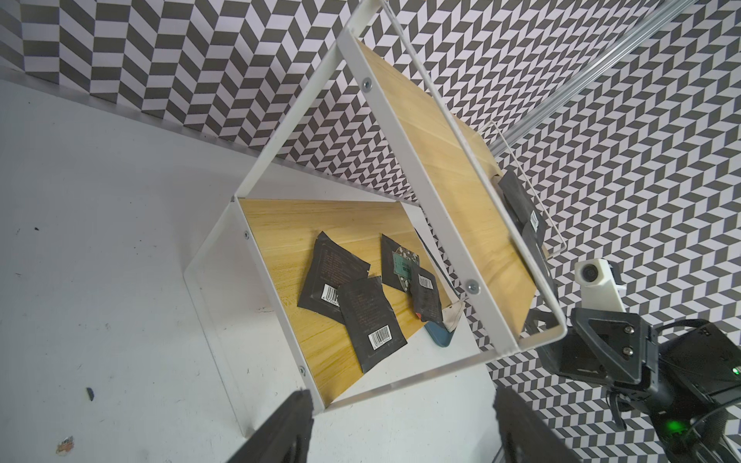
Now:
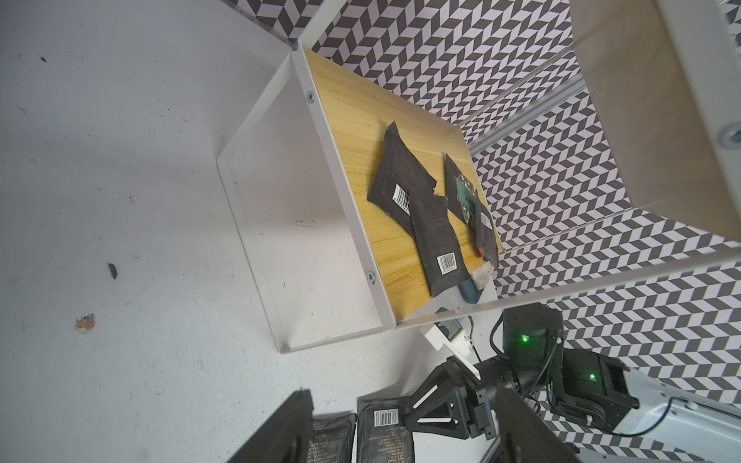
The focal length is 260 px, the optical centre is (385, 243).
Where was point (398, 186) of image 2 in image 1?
[327, 285]
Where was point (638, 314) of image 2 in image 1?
hidden
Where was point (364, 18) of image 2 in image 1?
[312, 123]
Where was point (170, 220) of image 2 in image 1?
[141, 335]
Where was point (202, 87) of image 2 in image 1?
[171, 210]
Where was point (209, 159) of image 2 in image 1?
[177, 271]
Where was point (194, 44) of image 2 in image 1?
[164, 177]
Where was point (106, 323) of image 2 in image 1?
[83, 442]
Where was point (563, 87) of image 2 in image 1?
[497, 142]
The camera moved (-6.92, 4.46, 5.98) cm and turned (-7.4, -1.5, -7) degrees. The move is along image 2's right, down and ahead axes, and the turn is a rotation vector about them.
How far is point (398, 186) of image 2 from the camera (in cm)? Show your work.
In image 1: (327, 285)
Lens distortion: small
Corrected for the turn = (327, 285) rotated by (7.4, 1.5, 7) degrees = (332, 244)
Parallax in x = 332 − 398 = -66 px
Pixels from centre = 332 − 385 = -53 px
Depth = (focal length × move right − pixels from centre × move ahead) / parallax = (260 × (-6.92) − (-53) × 5.98) / (-66) = (-1799.2 − (-316.94)) / (-66) = -1482.26 / (-66) = 22.5 cm
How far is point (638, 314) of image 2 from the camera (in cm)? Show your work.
In image 1: hidden, so can't triangulate
Depth ≈ 64.0 cm
